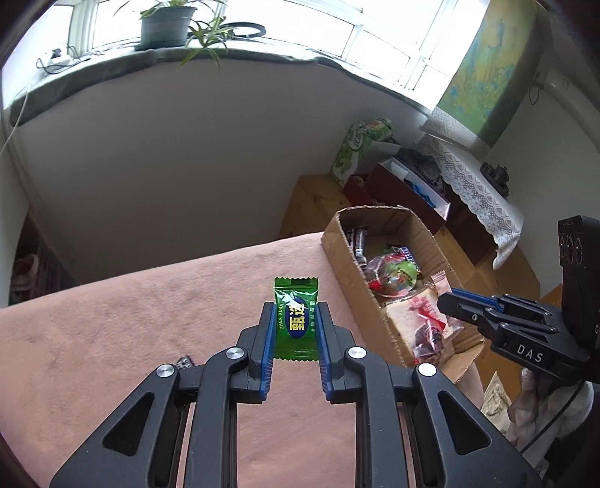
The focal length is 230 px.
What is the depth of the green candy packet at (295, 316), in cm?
12.6
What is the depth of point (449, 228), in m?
1.23
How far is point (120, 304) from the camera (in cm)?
19.9
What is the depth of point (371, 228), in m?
0.35
